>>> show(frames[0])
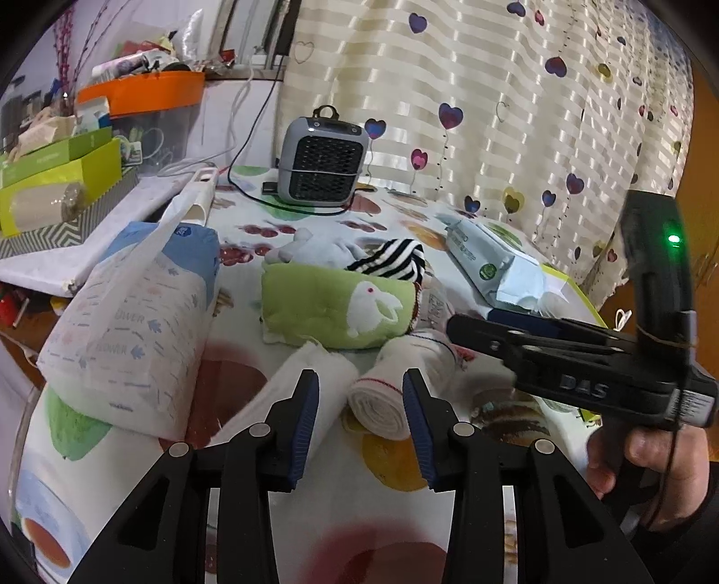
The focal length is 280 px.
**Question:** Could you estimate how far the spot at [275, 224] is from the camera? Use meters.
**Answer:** 0.326 m.

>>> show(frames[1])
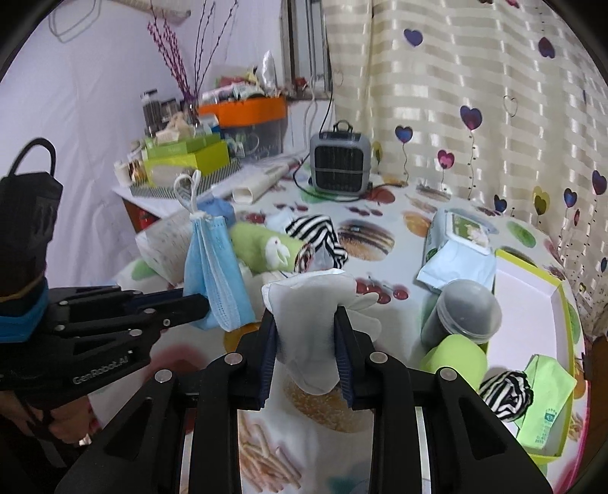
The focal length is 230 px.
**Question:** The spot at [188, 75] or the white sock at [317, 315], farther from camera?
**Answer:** The spot at [188, 75].

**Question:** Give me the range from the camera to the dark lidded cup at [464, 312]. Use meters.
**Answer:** 0.165 m.

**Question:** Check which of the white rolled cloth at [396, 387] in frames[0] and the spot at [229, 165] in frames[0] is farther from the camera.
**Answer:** The spot at [229, 165] in frames[0].

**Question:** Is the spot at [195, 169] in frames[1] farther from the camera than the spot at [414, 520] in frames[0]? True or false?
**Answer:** True.

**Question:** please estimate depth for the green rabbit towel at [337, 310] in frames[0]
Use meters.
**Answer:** 0.187 m.

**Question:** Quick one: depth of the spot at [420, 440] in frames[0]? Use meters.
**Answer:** 0.083 m.

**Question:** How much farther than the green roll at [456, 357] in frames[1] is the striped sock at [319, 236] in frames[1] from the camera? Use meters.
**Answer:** 0.137 m.

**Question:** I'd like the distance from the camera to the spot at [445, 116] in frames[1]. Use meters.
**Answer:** 0.425 m.

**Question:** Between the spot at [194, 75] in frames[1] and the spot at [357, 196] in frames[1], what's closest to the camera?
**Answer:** The spot at [357, 196] in frames[1].

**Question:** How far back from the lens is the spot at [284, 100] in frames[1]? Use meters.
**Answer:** 0.645 m.

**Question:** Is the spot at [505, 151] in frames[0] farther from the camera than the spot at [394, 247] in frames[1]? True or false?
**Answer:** True.

